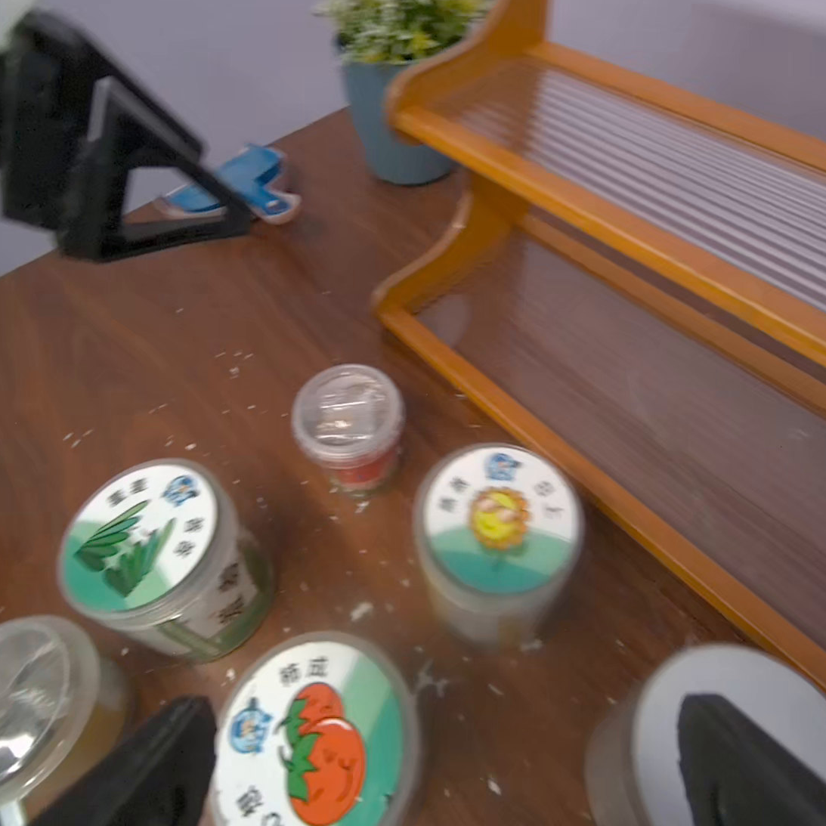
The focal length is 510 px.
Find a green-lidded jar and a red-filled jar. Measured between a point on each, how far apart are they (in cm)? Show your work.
Green-lidded jar: at (162, 563), depth ≈ 26.0 cm
Red-filled jar: at (348, 412), depth ≈ 33.9 cm
Gap in the image plane ≈ 11.4 cm
Depth gap = 33.9 - 26.0 = 7.9 cm
Total distance = √(gap in the image plane² + depth gap²) = √(11.4² + 7.9²) = 13.9 cm
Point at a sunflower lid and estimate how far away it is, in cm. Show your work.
Location: (499, 513)
Edges: (420, 517), (579, 522)
Size in pixels = √((579 - 420)² + (522 - 517)²) = 159 px
Real size ≈ 8.1 cm
Depth = focal length × real size / size in pixels = 510 × 8.1 / 159 = 26.0 cm
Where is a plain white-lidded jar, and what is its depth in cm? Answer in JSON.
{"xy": [630, 762], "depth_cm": 19.4}
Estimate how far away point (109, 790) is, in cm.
7.3
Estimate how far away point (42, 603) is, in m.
0.343
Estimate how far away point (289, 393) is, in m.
0.434
